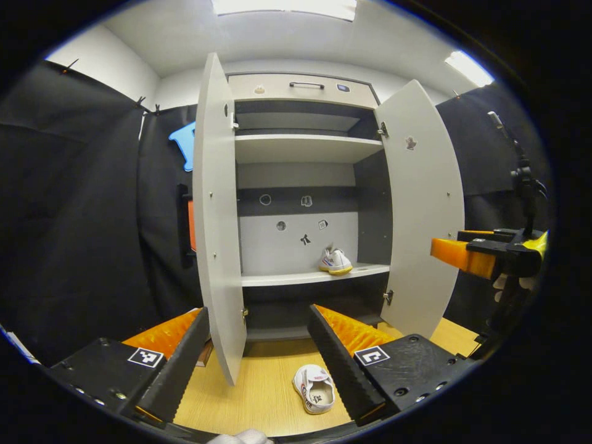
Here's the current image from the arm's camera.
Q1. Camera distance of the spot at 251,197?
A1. The camera is 717 millimetres from the spot at 251,197.

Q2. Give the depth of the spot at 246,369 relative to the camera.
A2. Depth: 406 millimetres.

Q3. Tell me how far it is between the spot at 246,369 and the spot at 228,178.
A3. Somewhere around 584 millimetres.

